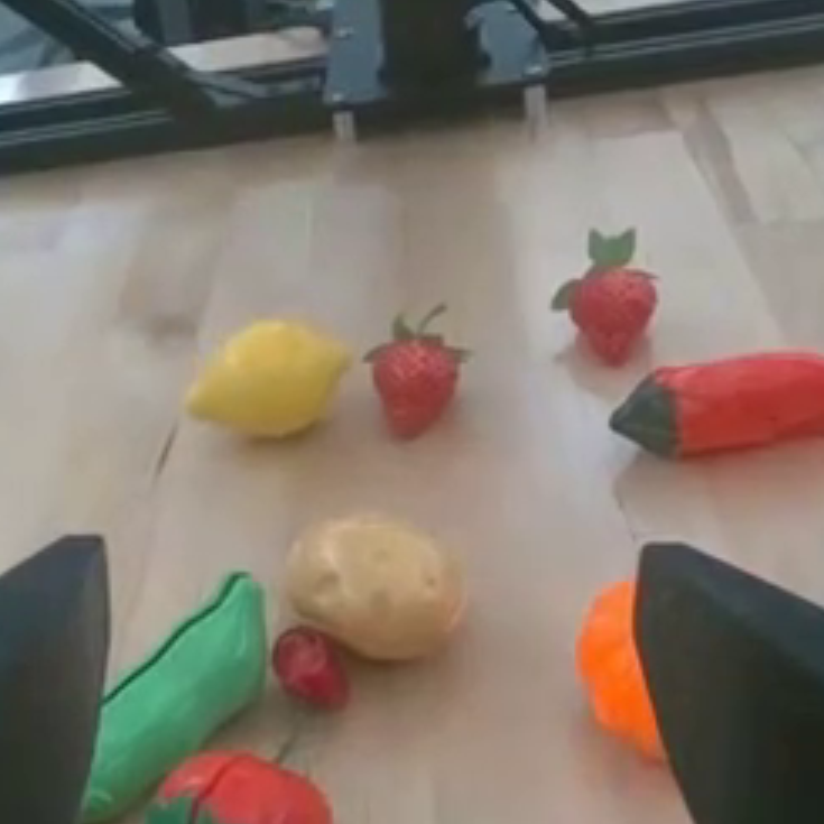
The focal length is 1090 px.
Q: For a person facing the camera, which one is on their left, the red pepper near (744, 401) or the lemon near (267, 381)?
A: the red pepper
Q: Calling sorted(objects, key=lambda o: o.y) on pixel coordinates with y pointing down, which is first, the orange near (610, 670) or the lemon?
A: the lemon
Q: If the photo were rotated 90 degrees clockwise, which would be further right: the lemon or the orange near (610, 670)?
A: the lemon
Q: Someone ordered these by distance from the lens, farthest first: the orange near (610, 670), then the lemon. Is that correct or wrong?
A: wrong
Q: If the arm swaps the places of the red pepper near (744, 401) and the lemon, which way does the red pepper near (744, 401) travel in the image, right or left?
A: left
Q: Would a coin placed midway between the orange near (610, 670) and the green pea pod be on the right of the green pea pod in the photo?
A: yes
